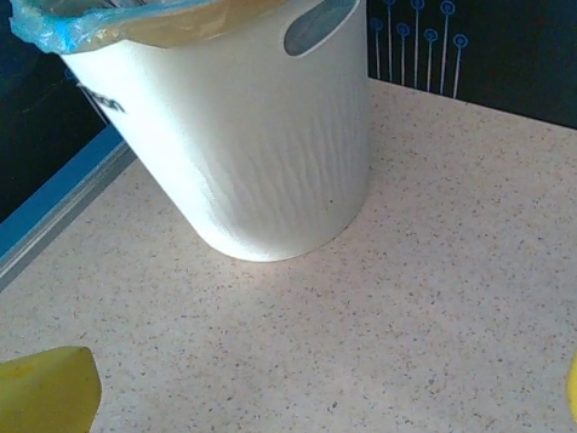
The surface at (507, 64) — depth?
523 mm, roughly.
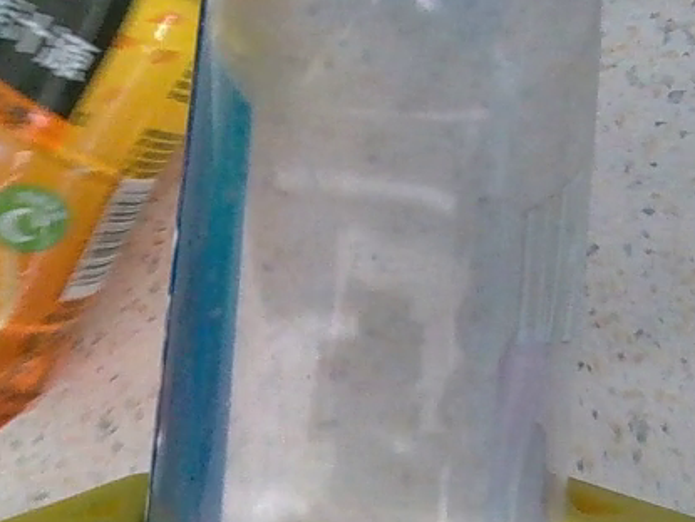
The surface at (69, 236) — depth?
141 mm, roughly.
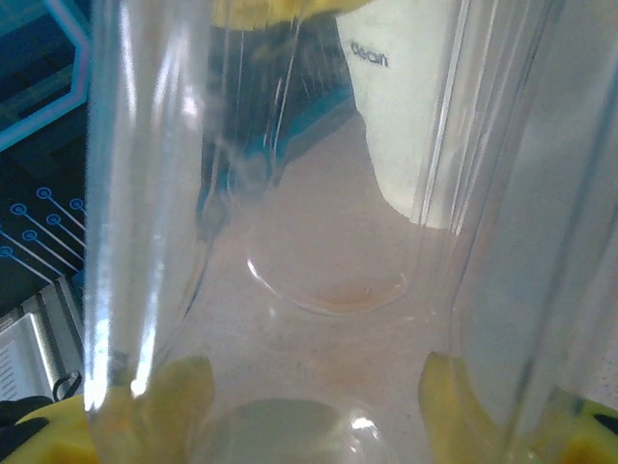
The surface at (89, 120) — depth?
494 mm, roughly.
